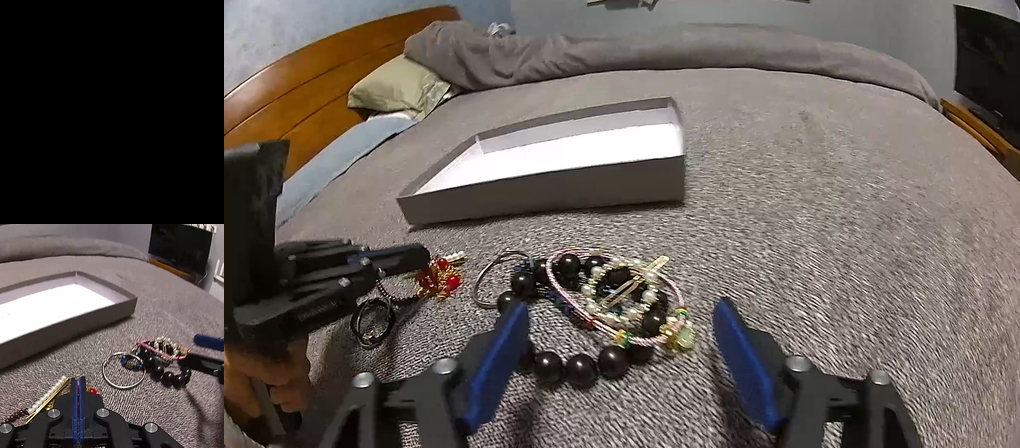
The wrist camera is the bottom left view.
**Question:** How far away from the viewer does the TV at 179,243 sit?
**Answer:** Approx. 124.4 cm.

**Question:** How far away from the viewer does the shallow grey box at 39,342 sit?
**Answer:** Approx. 15.9 cm.

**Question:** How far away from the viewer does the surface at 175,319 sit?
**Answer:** Approx. 30.9 cm.

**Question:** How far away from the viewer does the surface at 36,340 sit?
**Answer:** Approx. 15.5 cm.

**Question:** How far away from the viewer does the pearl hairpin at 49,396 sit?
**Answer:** Approx. 13.1 cm.

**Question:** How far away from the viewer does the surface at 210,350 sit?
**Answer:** Approx. 25.1 cm.

